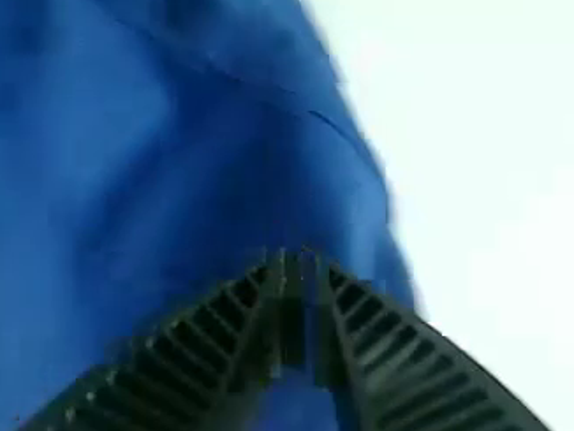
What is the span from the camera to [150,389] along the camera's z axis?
0.101 m

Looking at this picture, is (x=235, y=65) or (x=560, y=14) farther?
(x=560, y=14)

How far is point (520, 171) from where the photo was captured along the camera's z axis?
0.773 ft

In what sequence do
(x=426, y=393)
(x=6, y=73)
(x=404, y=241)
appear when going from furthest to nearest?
(x=404, y=241)
(x=6, y=73)
(x=426, y=393)

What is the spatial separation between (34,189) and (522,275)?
14.2cm

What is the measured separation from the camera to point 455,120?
0.750ft

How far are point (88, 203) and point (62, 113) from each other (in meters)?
0.022

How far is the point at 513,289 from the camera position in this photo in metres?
0.240

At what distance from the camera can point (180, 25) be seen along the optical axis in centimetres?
19.0

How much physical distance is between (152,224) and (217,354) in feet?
0.301

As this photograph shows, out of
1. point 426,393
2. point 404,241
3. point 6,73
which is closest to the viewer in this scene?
point 426,393

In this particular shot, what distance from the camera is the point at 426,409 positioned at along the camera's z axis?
95mm

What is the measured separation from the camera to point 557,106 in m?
0.236

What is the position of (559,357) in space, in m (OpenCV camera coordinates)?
(0.085, 0.045, 0.247)

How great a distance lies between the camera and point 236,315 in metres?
0.120

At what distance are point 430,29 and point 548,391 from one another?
0.390 feet

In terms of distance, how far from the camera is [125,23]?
0.189 m

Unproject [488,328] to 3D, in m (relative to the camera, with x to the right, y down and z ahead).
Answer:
(0.061, 0.034, 0.240)

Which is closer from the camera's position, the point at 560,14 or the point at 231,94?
the point at 231,94

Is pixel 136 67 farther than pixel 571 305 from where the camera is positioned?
No

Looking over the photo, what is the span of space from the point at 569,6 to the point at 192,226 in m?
0.132

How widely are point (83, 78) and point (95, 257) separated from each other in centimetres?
4.3

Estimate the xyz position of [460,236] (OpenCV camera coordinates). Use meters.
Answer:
(0.052, 0.006, 0.234)
